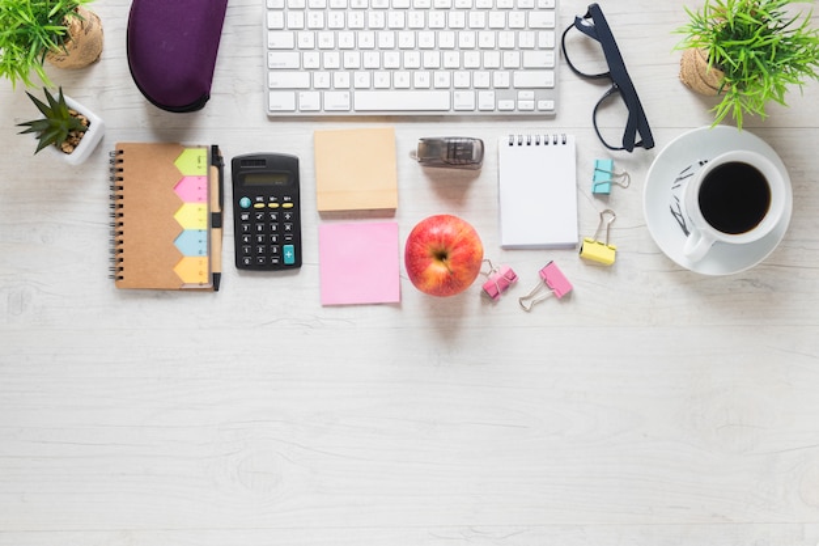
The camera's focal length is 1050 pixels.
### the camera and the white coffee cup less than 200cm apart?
Yes.

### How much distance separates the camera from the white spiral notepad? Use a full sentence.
From where the picture was taken, the white spiral notepad is about 101.5cm away.

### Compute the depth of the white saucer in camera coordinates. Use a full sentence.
In camera coordinates, the white saucer has a depth of 100.5cm.

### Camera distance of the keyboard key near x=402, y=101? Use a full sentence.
The depth of the keyboard key near x=402, y=101 is 100.9cm.

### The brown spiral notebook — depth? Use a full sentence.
From the viewpoint of this photo, the brown spiral notebook is 101.0cm away.

